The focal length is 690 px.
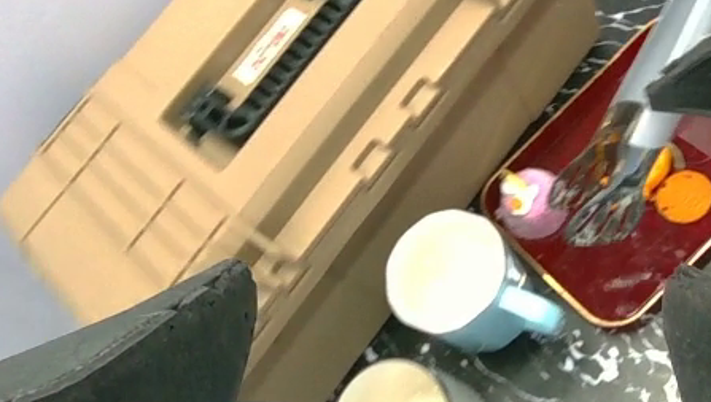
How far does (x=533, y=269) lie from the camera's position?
53.2cm

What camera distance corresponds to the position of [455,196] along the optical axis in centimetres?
54.9

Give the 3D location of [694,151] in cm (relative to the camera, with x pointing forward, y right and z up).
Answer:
(49.9, 26.3, 3.8)

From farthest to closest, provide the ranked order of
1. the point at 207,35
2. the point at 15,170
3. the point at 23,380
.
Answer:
1. the point at 15,170
2. the point at 207,35
3. the point at 23,380

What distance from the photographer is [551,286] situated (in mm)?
520

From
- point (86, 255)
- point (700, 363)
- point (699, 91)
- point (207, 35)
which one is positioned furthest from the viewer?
point (207, 35)

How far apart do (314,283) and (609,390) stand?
0.224 m

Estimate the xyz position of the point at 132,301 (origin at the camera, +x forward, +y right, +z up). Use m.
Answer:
(0.420, -0.125, -0.057)

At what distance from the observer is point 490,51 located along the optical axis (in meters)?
0.442

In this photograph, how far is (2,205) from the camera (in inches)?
20.43

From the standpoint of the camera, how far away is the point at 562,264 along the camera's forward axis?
51.9cm

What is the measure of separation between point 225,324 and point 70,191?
0.387 meters

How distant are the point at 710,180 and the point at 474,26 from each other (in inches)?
8.81

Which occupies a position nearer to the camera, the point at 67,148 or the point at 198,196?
the point at 198,196

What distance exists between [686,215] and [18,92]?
1.702ft

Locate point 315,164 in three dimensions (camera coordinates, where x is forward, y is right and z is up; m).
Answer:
(0.417, -0.021, 0.022)

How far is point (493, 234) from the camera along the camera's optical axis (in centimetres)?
44.1

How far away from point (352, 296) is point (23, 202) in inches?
9.16

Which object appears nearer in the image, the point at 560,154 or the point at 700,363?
the point at 700,363

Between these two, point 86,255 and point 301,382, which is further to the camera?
point 301,382

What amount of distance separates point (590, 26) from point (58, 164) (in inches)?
16.52

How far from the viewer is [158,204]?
17.42 inches

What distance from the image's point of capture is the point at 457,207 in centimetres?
55.7
